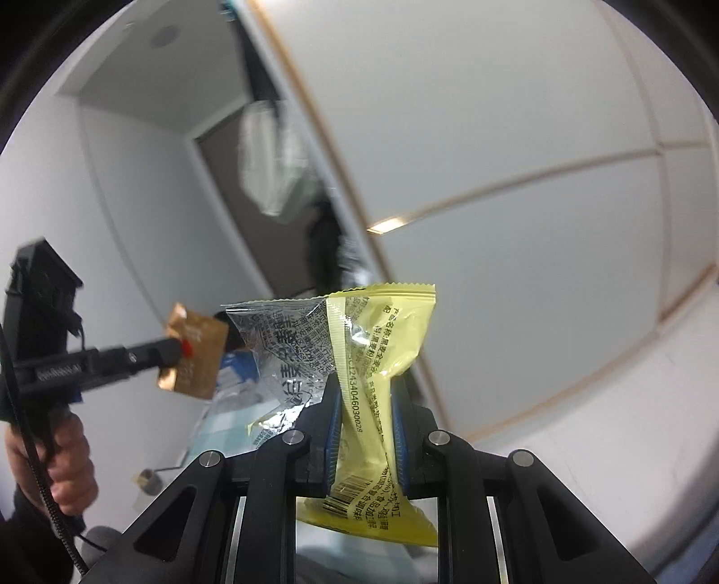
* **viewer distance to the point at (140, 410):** 93.1 centimetres
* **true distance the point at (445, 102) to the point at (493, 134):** 8.7 centimetres
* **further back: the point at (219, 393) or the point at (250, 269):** The point at (250, 269)
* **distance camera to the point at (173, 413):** 112.5 centimetres
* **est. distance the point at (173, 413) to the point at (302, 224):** 196.8 centimetres
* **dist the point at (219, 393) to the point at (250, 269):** 152.5 centimetres
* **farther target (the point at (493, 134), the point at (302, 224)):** The point at (302, 224)
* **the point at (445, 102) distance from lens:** 30.1 centimetres
